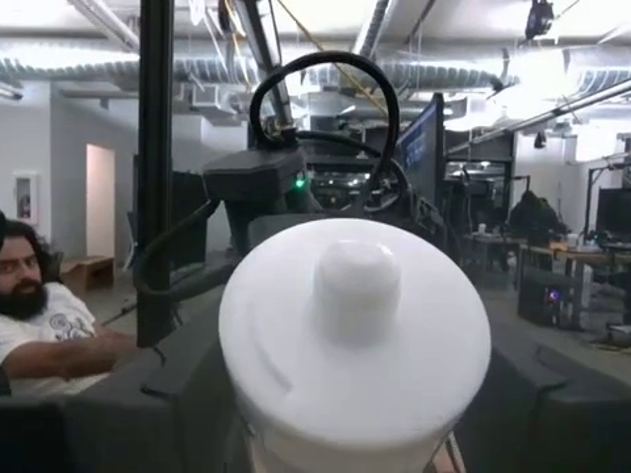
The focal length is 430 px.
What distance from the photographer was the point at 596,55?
434.6 centimetres

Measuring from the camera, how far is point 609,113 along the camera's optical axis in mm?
5272

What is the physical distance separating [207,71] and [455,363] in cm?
468.0

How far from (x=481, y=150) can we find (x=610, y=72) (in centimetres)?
176.8

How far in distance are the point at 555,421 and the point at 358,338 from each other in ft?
0.10

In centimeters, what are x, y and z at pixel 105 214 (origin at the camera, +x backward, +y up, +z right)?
(-526.7, 27.5, -267.7)

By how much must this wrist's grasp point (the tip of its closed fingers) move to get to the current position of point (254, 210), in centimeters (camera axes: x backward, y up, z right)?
(-15.6, 3.5, -4.3)

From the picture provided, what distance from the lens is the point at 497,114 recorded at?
5522 mm

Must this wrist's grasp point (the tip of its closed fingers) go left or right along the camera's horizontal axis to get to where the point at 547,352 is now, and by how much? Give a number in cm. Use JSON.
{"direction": "right", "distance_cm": 3.5}

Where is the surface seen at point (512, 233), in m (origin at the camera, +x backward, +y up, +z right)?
(-5.705, 0.041, 2.566)

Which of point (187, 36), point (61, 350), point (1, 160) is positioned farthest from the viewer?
point (1, 160)

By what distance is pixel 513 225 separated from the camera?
18.671 ft

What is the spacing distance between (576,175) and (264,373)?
632.8cm

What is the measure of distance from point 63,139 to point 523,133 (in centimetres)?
577.7

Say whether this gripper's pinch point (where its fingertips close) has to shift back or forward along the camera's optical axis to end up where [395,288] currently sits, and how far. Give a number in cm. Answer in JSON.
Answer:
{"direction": "back", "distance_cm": 3.6}

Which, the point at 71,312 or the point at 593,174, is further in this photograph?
the point at 593,174

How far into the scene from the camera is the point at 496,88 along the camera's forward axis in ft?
15.21

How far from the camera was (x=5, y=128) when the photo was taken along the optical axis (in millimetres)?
4542

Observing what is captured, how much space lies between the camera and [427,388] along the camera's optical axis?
0.07 meters

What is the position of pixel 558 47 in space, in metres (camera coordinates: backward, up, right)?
(-4.364, 1.886, 2.419)

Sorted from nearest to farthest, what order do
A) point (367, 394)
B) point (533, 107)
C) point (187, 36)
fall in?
point (367, 394), point (187, 36), point (533, 107)

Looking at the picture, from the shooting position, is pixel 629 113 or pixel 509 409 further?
pixel 629 113

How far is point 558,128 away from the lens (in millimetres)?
5539

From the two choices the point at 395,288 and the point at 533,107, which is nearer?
the point at 395,288

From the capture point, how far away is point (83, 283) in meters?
4.92

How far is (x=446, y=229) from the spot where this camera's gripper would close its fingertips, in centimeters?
47.0

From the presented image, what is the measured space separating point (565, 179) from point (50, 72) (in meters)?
6.17
